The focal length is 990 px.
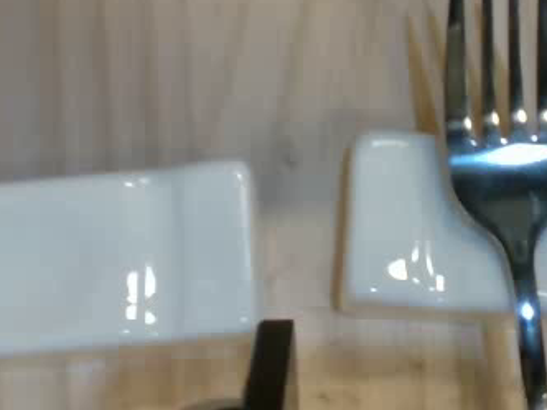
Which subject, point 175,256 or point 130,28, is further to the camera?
point 130,28

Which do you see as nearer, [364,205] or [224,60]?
[364,205]

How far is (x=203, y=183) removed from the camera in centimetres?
23.4

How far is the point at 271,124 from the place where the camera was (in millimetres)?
252

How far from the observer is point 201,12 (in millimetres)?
257

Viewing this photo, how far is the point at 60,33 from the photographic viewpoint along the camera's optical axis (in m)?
0.259

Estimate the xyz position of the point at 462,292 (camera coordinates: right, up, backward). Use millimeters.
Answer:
(43, -20, -225)

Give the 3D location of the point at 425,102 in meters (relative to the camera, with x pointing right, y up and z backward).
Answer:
(0.038, 0.026, -0.249)

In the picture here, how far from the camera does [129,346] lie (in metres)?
0.232

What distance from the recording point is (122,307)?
0.758ft

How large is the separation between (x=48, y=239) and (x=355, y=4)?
96mm

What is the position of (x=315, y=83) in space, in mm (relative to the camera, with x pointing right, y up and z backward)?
(11, 31, -252)

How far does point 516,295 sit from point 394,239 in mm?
30

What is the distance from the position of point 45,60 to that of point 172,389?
9.0cm

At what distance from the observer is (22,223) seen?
23.8 cm

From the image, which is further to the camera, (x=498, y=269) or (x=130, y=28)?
(x=130, y=28)

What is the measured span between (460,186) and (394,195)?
0.62 inches

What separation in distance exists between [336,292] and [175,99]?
0.064 metres

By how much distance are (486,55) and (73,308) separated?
0.363 ft

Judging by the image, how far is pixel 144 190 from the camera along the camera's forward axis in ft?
0.774

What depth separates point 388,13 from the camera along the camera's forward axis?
25.2 cm
